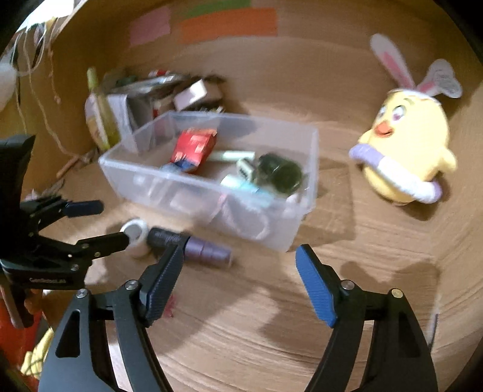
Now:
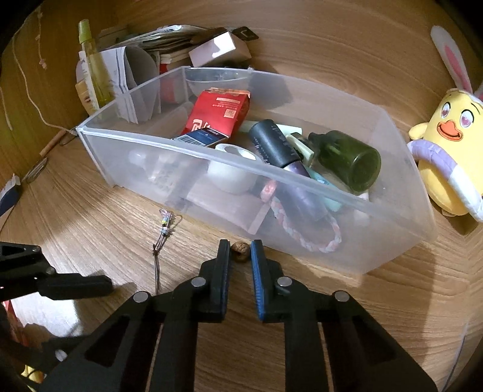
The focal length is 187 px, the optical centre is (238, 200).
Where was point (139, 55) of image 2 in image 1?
[137, 102]
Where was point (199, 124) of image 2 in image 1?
[180, 155]
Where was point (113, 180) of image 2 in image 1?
[123, 195]
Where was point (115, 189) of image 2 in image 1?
[124, 200]
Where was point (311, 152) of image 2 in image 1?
[252, 171]
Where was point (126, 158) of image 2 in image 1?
[131, 181]
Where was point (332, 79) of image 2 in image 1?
[287, 107]
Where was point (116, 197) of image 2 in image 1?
[126, 205]
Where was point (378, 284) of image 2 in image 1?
hidden
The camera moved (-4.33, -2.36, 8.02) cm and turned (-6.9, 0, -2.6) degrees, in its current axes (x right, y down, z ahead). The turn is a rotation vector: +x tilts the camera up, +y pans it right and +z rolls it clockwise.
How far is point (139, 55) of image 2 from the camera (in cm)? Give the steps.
Same point in image 1: (137, 102)
Lens distortion: too large to triangulate
Depth ≈ 17.2 cm
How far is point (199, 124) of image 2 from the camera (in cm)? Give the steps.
Same point in image 1: (180, 155)
Lens distortion: too large to triangulate
Depth ≈ 18.0 cm
